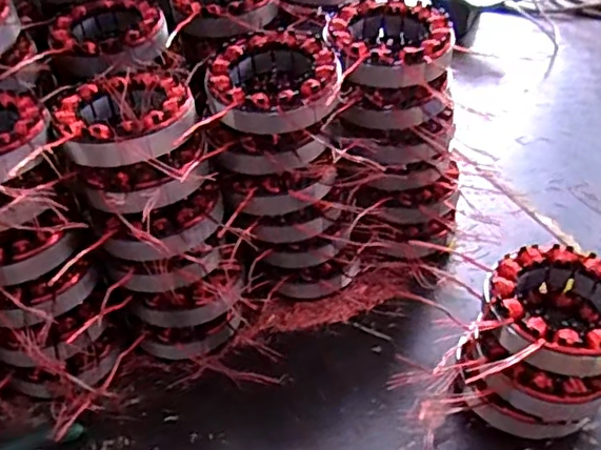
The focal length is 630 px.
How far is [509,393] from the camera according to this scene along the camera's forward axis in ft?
1.25

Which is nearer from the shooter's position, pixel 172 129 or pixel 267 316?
pixel 172 129

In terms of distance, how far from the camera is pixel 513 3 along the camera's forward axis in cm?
78.1

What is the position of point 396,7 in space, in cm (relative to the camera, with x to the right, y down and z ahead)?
(7.0, -15.9, 46.3)

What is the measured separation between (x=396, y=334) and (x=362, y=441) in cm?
8.8

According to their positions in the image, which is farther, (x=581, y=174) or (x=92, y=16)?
(x=581, y=174)

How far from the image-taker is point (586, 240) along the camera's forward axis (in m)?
0.55

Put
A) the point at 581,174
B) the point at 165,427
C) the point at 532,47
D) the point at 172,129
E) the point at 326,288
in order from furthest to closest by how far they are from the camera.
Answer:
the point at 532,47, the point at 581,174, the point at 326,288, the point at 165,427, the point at 172,129

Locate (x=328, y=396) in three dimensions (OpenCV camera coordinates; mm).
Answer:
(20, 120, 440)

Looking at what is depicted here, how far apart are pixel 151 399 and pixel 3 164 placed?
0.19 metres

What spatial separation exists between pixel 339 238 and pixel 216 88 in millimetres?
143

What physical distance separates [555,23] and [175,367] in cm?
68.7

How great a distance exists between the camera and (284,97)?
384 millimetres

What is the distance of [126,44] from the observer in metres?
0.45

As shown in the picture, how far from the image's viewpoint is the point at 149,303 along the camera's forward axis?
1.411 feet

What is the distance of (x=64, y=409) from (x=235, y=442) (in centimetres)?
11.6

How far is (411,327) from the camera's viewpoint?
1.555ft

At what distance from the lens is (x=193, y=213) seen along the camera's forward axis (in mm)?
398

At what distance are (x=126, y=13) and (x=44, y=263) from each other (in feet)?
0.73

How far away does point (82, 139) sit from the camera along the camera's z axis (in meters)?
0.36

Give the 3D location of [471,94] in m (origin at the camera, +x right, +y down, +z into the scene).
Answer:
(0.203, -0.156, 0.757)

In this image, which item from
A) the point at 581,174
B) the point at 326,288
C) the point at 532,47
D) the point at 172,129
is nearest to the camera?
the point at 172,129

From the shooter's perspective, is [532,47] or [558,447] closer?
[558,447]
